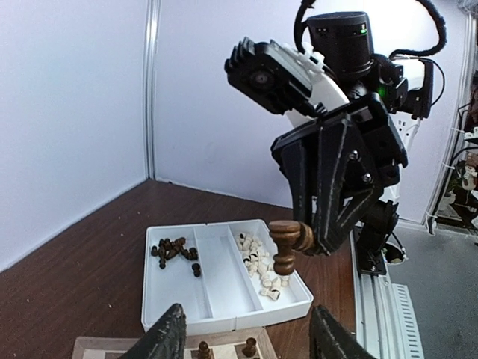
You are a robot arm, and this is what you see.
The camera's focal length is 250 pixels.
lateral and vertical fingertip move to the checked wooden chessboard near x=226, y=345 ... Left: 2.9cm; down: 24.1cm
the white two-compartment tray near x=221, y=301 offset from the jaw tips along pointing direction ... 22.6cm
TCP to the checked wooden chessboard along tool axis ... 12.3cm
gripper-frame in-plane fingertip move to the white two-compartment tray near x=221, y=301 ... Left: 4.6cm; down: 26.3cm
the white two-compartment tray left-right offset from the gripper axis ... Left: 4.6cm
